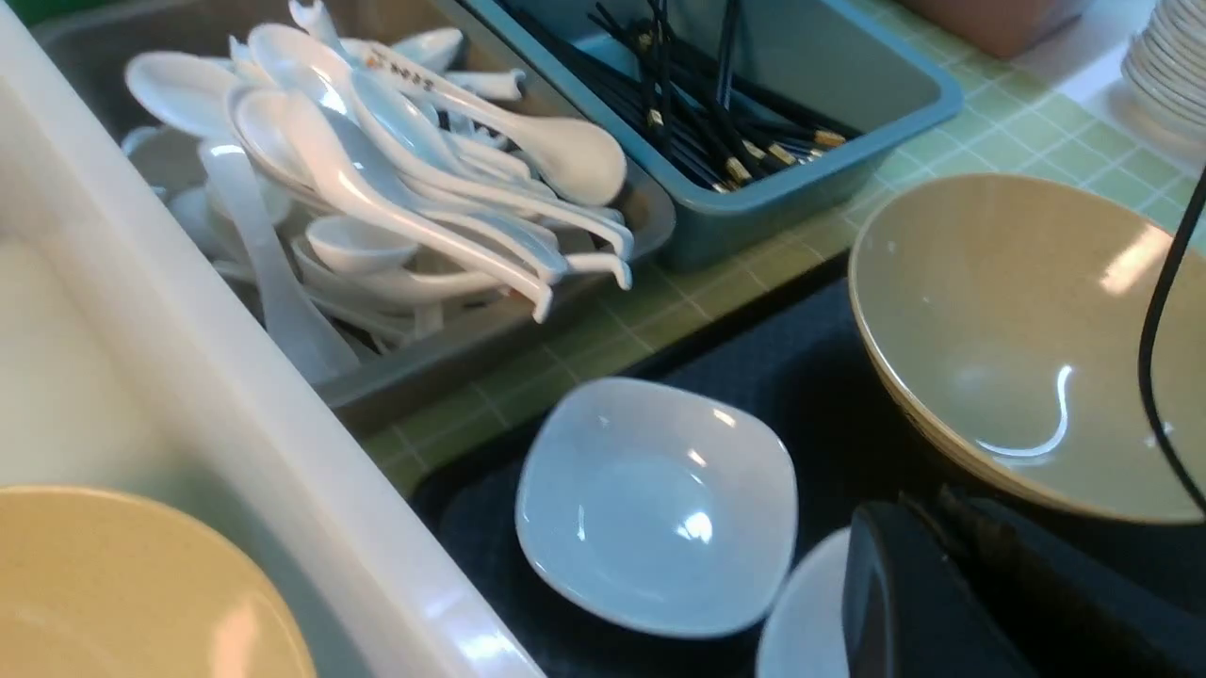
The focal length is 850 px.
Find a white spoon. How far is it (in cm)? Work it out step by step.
Position in the image: (177, 83)
Edge pixels: (169, 124), (192, 55)
Span in pixels = √((192 - 169)² + (124 - 55)²) = 73 px
Real span ≈ 3.8 cm
Depth = focal length × real span / span in pixels = 850 × 3.8 / 73 = 44.2 cm
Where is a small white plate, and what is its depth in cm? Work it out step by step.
Position in the image: (655, 505)
Edge pixels: (522, 470), (792, 549)
Span in pixels = √((792 - 522)² + (549 - 470)²) = 281 px
Real span ≈ 12.8 cm
Depth = focal length × real span / span in pixels = 850 × 12.8 / 281 = 38.7 cm
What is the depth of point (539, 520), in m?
0.386
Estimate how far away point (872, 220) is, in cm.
45.0
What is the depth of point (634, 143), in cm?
47.2
